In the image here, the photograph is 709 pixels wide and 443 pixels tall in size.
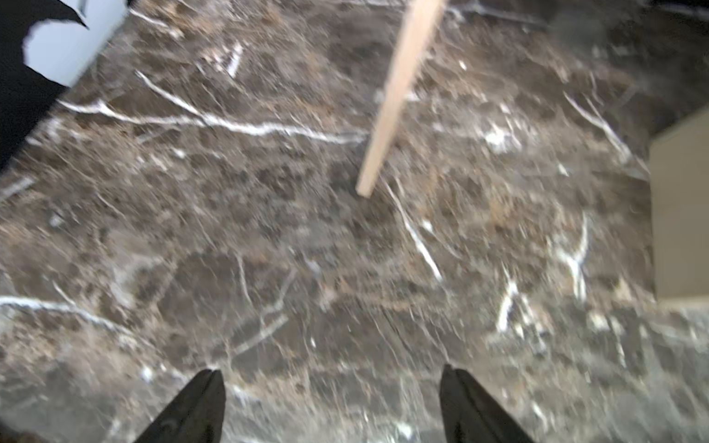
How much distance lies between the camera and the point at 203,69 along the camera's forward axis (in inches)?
11.35

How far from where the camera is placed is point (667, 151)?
0.978ft

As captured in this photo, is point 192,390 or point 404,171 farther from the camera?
point 404,171

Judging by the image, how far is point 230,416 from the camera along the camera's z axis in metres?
0.207

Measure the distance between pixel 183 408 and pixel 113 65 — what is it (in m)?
0.339

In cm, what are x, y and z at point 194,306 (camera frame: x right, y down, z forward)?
(-11.9, 5.9, 22.4)

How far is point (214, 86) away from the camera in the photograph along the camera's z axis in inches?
11.15

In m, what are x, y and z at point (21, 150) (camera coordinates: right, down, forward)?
(-0.284, -0.056, 0.242)

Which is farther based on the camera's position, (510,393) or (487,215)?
(487,215)

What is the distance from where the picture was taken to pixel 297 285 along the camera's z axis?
23.8 cm

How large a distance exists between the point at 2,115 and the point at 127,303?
21.1 centimetres

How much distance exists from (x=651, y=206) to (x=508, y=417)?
1.077ft

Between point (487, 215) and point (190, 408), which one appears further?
point (487, 215)

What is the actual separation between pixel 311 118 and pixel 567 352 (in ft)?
0.897

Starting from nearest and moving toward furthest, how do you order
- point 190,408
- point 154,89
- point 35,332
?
point 190,408
point 35,332
point 154,89

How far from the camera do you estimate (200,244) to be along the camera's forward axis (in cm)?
23.8

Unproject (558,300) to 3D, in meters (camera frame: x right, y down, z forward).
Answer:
(0.160, 0.058, 0.260)

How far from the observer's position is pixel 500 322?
249mm

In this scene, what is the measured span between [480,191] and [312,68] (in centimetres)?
19.4

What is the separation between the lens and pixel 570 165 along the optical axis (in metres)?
0.302

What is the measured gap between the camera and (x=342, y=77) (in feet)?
0.994

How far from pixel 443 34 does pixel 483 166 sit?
152 millimetres

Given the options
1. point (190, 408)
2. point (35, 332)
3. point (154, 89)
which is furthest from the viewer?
point (154, 89)
